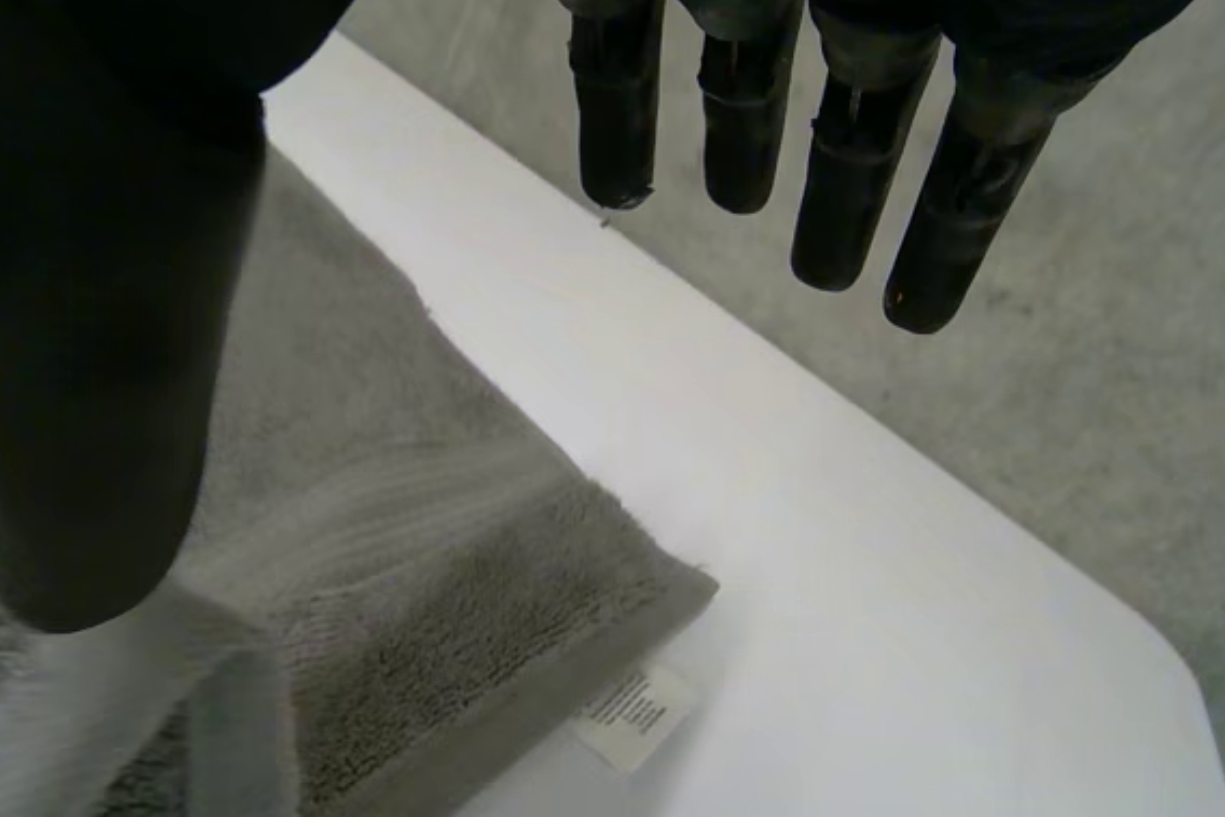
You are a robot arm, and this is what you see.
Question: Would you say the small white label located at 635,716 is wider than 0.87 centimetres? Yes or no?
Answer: Yes

